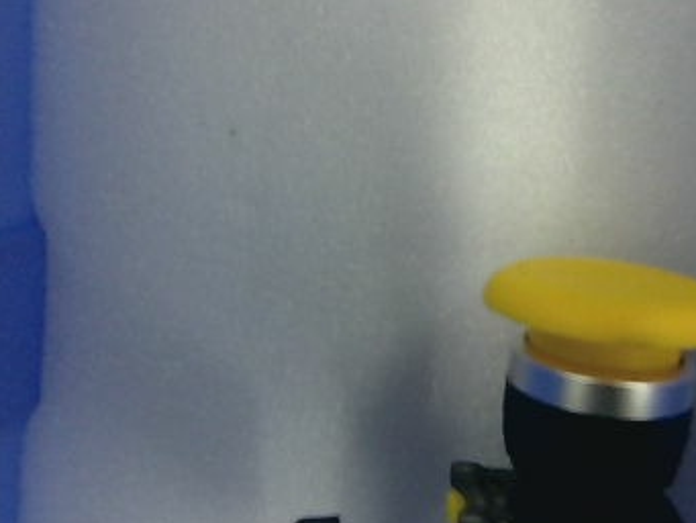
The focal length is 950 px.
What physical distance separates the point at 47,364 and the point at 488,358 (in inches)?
3.08

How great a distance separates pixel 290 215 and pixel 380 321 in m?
0.025

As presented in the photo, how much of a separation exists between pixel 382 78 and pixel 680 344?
67mm

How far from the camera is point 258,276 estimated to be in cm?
17.1

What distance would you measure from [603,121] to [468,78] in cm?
2.5

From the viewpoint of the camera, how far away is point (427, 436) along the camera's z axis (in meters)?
0.173

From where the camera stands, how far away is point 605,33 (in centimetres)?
15.9

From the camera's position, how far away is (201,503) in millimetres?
178

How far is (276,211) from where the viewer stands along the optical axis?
169mm

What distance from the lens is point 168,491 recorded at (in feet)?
0.584

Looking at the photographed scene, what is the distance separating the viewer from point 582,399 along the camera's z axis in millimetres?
138

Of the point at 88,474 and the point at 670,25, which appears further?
the point at 88,474

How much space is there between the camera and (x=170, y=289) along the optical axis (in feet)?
0.566

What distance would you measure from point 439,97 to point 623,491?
0.072 m

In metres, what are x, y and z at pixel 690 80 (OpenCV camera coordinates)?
(0.060, -0.031, 0.159)

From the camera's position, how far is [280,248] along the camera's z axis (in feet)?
0.557

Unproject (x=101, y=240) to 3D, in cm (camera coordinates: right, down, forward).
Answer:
(-4.3, -0.4, 17.2)

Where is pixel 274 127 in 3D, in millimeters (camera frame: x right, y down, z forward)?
(-13, -23, 167)

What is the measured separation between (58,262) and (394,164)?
0.062 m
